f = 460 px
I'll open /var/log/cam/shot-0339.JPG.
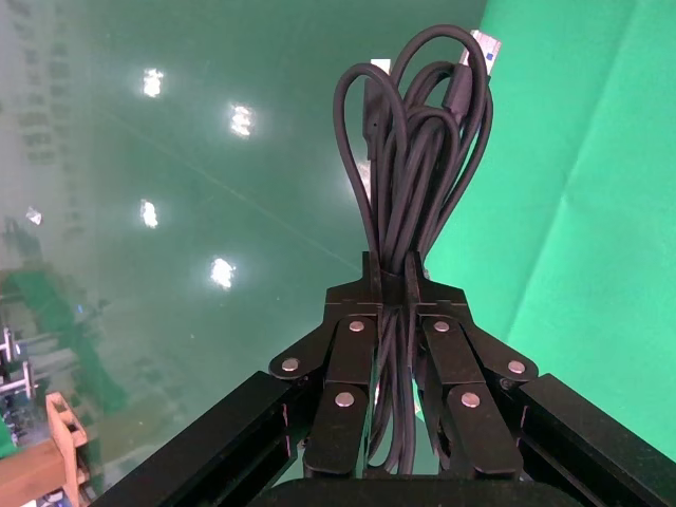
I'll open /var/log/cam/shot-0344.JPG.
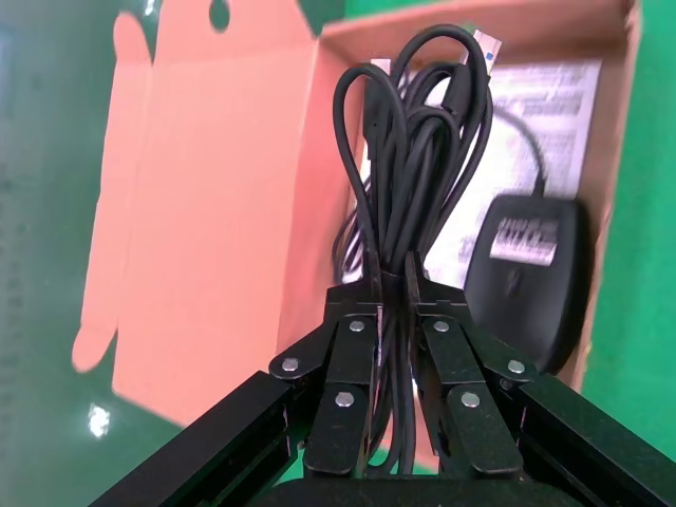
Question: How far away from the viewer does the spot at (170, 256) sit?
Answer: 36.4cm

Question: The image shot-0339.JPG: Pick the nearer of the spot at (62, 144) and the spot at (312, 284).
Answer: the spot at (312, 284)

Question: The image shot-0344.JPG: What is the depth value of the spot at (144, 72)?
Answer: 40.5cm

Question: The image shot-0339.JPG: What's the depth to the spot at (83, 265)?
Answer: 110.9cm

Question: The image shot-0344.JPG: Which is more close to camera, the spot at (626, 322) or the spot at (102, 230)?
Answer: the spot at (626, 322)

